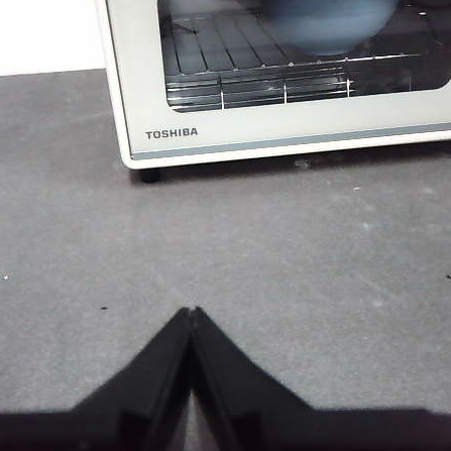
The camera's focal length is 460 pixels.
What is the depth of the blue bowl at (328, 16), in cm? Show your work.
Real size ≈ 8.4 cm
Opposite edges: (271, 21), (387, 21)
Size in the image = 387 - 271 = 116 px
Distance = focal length · real size / size in the image = 460 · 8.4 / 116 = 33.3 cm
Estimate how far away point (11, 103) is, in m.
0.600
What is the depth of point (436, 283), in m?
0.287
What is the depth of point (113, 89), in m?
0.339
